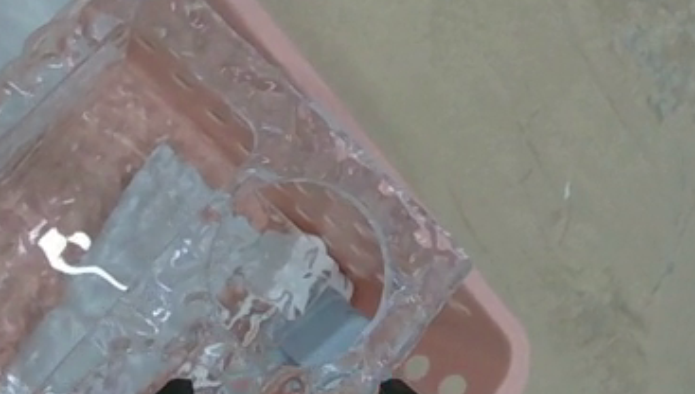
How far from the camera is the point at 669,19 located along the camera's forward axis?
0.381 m

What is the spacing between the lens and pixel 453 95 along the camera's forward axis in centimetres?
31.6

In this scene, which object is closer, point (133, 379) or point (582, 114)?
point (133, 379)

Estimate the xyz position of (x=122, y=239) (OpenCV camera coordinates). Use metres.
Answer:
(-0.068, 0.013, 0.246)

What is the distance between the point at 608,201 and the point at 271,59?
0.245 meters

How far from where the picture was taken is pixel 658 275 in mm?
410

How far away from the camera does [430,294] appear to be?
19.2 centimetres

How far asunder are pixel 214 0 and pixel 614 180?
25.9 cm

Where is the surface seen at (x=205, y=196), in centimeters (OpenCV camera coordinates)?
(-4.6, 0.0, 26.1)

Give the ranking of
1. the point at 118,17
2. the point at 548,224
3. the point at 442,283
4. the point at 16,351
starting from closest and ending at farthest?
the point at 118,17, the point at 442,283, the point at 16,351, the point at 548,224

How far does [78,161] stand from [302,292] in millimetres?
80

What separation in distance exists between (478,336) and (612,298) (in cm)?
17.7

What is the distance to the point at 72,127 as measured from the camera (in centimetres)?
23.3

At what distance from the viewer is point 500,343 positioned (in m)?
0.236

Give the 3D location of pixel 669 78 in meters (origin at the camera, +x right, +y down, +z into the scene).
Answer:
(0.149, -0.055, 0.388)

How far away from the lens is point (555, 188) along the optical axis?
1.173 feet

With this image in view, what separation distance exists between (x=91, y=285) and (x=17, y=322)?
0.023 m

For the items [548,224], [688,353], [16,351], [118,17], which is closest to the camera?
[118,17]

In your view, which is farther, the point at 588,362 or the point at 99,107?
the point at 588,362

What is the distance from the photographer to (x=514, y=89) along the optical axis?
334mm

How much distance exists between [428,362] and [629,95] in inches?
7.30

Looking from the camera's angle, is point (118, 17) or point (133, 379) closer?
point (118, 17)

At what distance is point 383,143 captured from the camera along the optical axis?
0.301 meters
